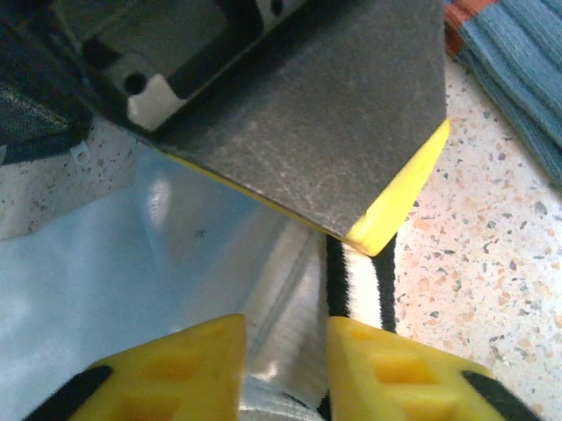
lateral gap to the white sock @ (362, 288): right 1 inch
